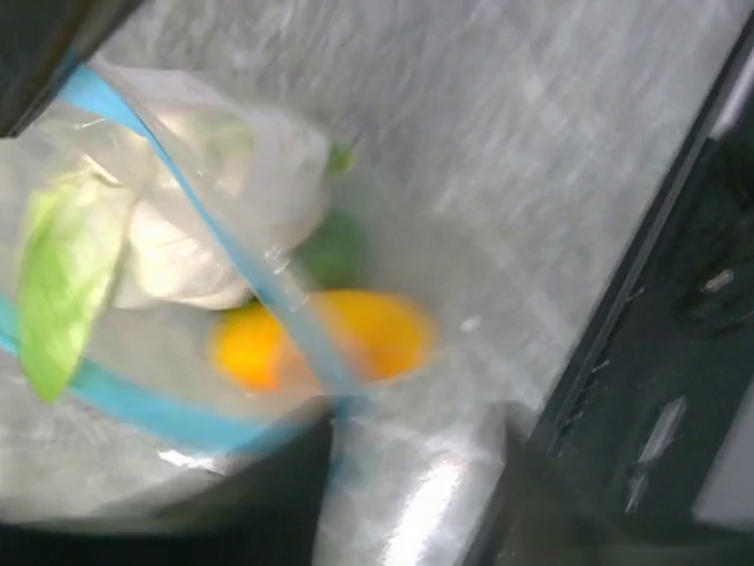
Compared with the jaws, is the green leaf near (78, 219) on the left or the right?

Left.

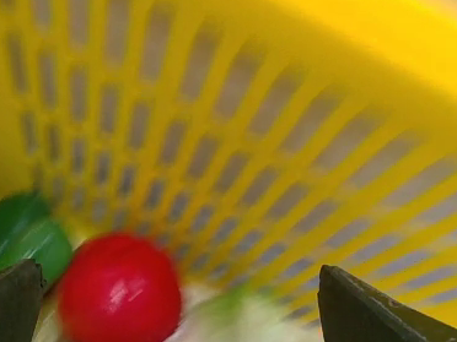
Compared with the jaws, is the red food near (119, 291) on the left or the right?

Left.

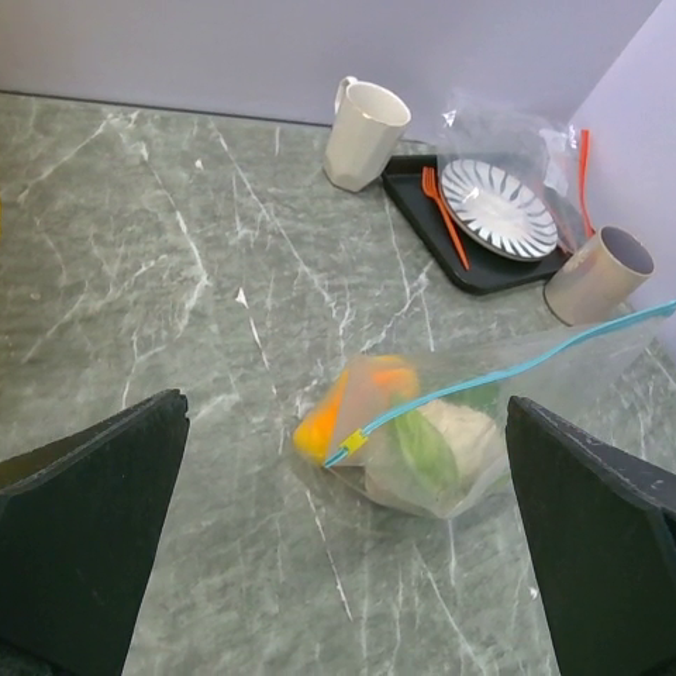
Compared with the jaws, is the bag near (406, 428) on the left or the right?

Right.

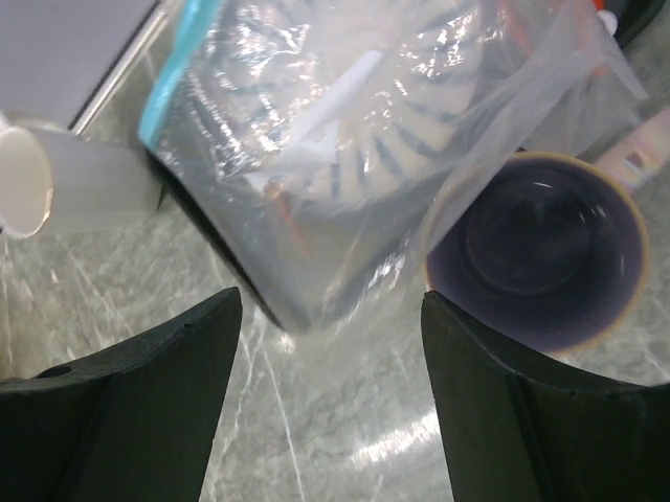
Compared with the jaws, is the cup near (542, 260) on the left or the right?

Right.

